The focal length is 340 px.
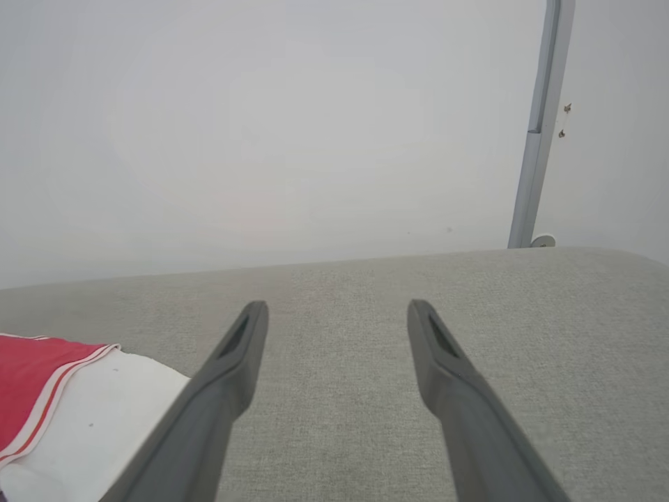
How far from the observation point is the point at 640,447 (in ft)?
0.69

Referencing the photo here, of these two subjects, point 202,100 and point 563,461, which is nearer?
point 563,461

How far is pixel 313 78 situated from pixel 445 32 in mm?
181

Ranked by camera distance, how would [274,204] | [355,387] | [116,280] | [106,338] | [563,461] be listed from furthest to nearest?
[274,204] → [116,280] → [106,338] → [355,387] → [563,461]

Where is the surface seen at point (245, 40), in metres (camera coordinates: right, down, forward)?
(-0.118, -0.280, 0.455)

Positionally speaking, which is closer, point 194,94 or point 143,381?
point 143,381

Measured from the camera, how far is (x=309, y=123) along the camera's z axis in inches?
19.88

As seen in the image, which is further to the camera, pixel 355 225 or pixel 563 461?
pixel 355 225

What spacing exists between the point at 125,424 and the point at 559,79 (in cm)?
68.5

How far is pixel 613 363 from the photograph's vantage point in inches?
10.41

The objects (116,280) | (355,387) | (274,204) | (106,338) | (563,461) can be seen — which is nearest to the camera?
(563,461)

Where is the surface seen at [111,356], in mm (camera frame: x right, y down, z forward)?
(-209, 99, 319)

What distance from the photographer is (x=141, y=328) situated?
0.35m

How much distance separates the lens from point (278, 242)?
60.1 cm

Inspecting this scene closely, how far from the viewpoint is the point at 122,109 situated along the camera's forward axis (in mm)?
497

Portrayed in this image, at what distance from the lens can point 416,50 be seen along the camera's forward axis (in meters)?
0.46

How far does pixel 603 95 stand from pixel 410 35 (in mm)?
330

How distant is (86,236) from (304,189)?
1.316 ft

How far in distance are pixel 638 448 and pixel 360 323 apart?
20.8 cm

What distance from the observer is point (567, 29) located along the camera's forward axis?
0.48 m

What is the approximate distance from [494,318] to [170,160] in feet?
1.63

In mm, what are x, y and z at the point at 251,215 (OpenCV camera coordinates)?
(-138, -59, 578)

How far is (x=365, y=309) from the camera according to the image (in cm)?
34.3
